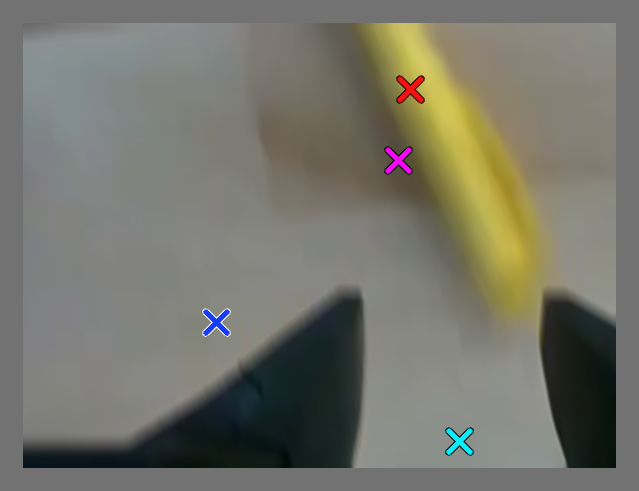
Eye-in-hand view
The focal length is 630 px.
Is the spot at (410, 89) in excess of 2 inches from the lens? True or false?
true
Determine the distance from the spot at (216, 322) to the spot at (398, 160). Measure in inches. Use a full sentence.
The vector from the spot at (216, 322) to the spot at (398, 160) has a length of 2.3 inches.
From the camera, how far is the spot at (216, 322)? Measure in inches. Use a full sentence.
The camera is separated from the spot at (216, 322) by 6.1 inches.
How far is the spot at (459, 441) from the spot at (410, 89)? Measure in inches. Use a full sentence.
As the crow flies, the spot at (459, 441) to the spot at (410, 89) is 3.9 inches.
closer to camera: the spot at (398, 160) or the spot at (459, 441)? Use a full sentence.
Between the spot at (398, 160) and the spot at (459, 441), the lens is nearest to the spot at (398, 160).
